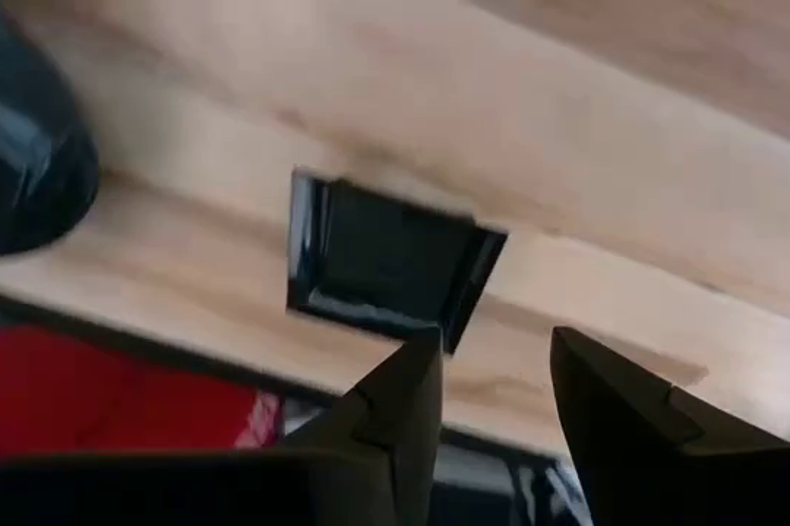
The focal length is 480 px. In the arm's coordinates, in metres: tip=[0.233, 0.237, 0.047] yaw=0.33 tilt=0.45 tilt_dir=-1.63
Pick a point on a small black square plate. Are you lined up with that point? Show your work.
Small black square plate: at (392, 260)
Where the gripper would land: (524, 203)
Gap right in the picture: about -0.041 m
Gap up in the picture: about -0.021 m
Picture right, in the arm's axes = (cos(yaw), sin(yaw)) = (cos(0.33), sin(0.33)) = (0.946, 0.324)
Picture up, in the arm's axes = (-sin(yaw), cos(yaw)) = (-0.324, 0.946)
Move = gap right * picture right + gap up * picture up = -0.041 * (0.946, 0.324) + (-0.021) * (-0.324, 0.946) = (-0.032, -0.033) m
Goal = tip + move = (0.233, 0.237) + (-0.032, -0.033) = (0.201, 0.204) m
Length of the move = sqrt((-0.032)^2 + (-0.033)^2) = 0.046 m
Lined up (within 0.02 m)? 0.046 >= 0.02, so no
